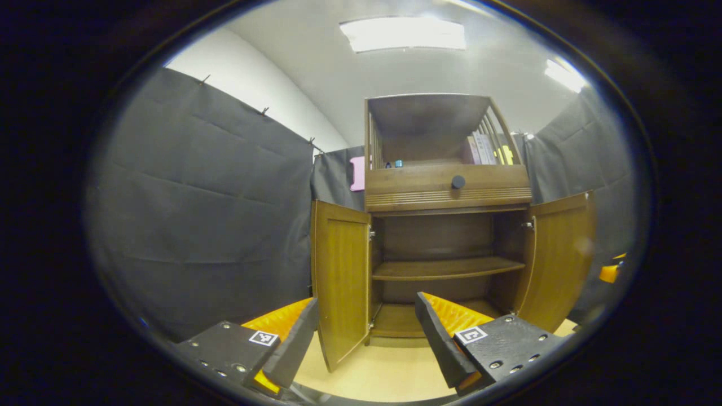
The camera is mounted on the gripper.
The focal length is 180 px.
| distance camera to pixel (452, 282) | 72.4 cm. |
| which nearer pixel (369, 223) vs pixel (222, 114) | Pixel (369, 223). |
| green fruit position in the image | Not in frame. |
| the brown wooden shoe cabinet @ (448, 194) / pixel (325, 250) distance | 36.8 cm. |
